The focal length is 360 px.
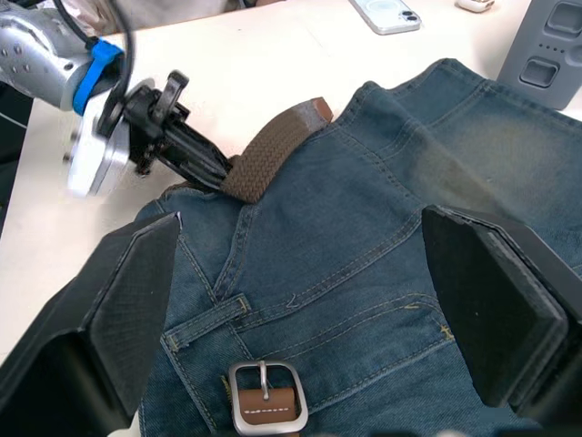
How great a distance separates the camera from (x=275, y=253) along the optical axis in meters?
0.277

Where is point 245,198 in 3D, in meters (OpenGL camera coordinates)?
(-0.035, 0.012, -0.297)

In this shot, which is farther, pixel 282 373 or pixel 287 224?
pixel 287 224

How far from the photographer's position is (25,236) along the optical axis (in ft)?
1.042

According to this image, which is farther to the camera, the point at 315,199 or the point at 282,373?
the point at 315,199

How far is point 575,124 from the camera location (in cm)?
36.3

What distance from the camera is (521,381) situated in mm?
63

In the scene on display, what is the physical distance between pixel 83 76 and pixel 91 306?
0.252 metres

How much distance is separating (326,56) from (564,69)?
27.6cm

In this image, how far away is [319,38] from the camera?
0.531 meters

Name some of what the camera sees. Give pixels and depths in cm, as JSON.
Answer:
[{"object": "buckle", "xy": [265, 408], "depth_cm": 19.2}]

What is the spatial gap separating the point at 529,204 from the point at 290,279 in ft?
0.711

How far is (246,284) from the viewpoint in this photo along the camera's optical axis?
0.854 ft

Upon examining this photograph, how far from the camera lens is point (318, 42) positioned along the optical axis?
0.523 metres

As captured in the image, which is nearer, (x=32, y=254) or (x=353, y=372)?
(x=353, y=372)

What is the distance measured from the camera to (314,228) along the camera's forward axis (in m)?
0.294

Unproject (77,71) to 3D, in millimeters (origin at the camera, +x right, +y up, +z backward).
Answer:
(-146, 99, -249)

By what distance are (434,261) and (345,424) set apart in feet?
0.474
